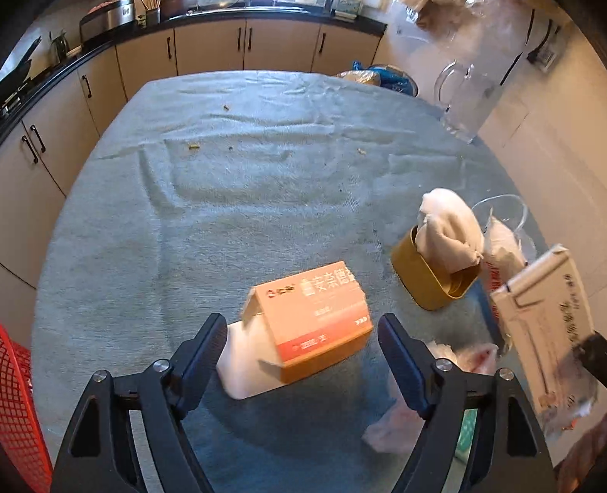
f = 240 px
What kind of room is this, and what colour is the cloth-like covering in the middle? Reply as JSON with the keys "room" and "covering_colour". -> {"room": "kitchen", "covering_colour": "blue"}
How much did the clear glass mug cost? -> The photo doesn't show what the mug cost, so I can't tell.
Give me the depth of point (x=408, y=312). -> About 156 millimeters
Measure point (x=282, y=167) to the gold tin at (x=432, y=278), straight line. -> About 153 millimeters
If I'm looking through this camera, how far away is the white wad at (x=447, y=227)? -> About 123 millimeters
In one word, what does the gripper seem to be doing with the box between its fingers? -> Grasping
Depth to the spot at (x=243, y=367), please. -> About 111 millimeters
